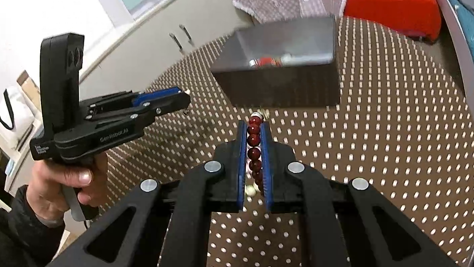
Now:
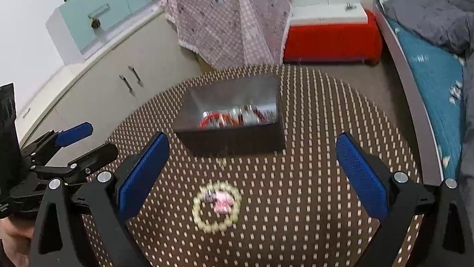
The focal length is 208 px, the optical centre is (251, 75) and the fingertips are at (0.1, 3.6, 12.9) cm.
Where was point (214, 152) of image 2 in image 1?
[256, 103]
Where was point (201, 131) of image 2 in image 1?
[244, 71]
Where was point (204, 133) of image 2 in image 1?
[248, 73]
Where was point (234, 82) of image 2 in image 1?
[285, 25]
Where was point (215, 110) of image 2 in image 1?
[264, 57]
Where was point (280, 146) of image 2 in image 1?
[334, 98]
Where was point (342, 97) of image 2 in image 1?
[406, 54]
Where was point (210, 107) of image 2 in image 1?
[258, 54]
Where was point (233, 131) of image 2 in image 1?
[281, 72]
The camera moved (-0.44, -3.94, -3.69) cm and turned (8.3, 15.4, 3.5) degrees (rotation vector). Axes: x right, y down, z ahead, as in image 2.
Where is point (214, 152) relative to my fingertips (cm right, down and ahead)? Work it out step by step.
Match in image 1: (256, 103)
Lens distortion: too large to triangulate
Depth by eye: about 27.1 cm
Right of the camera: about -5.1 cm
Down from the camera: about 10.7 cm
From the fingertips = (right, down, depth) - fingertips = (-5.1, 10.7, 27.1) - (0.1, 3.6, 12.9) = (-5.2, 7.1, 14.2) cm
Between the fingers? no
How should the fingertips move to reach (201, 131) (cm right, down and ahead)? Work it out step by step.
Match in image 1: (244, 71)
Lens distortion: too large to triangulate
Depth by eye: about 24.4 cm
Right of the camera: about -6.2 cm
Down from the camera: about 6.9 cm
From the fingertips = (right, down, depth) - fingertips = (-6.2, 6.9, 24.4) - (0.1, 3.6, 12.9) = (-6.3, 3.3, 11.5) cm
Between the fingers? no
